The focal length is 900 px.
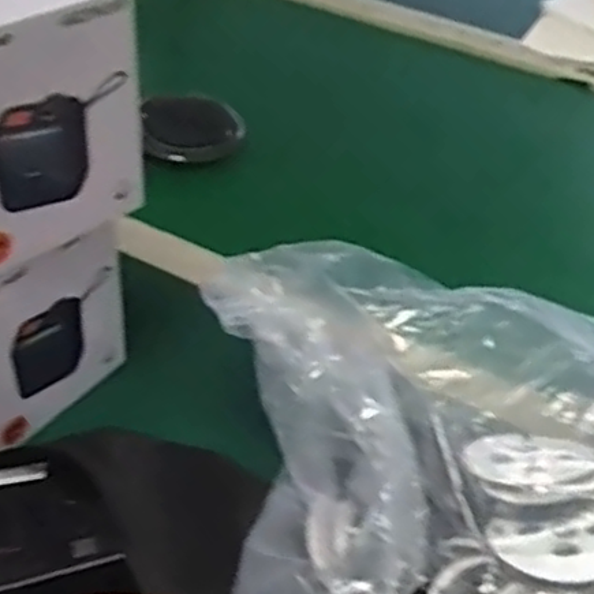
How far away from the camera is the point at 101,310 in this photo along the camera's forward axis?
18.68 inches

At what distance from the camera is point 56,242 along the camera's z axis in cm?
41.4

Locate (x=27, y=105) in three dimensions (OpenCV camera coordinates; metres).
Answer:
(-0.109, -0.078, 0.360)

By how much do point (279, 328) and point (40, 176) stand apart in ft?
0.405

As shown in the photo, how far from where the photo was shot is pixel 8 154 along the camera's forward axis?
0.366m

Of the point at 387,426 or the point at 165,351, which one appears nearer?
the point at 387,426

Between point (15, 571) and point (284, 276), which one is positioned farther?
point (284, 276)

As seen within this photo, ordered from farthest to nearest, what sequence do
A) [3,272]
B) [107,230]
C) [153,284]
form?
[153,284]
[107,230]
[3,272]

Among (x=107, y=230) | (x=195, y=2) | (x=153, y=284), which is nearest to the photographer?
(x=107, y=230)

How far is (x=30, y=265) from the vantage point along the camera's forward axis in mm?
407

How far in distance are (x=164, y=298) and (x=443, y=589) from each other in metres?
0.238

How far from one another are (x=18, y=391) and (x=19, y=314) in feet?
0.156

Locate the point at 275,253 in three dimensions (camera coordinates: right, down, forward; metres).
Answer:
(-0.011, -0.021, 0.436)

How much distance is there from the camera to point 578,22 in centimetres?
92.2

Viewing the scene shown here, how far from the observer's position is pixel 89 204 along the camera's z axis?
41.7cm

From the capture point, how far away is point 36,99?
362 millimetres

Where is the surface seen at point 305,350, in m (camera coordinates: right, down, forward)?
(0.004, 0.024, 0.404)

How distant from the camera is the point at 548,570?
0.356m

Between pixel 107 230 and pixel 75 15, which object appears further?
pixel 107 230

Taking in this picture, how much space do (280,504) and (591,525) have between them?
13.5cm

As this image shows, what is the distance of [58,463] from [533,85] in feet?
2.102

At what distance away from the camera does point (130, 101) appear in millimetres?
402
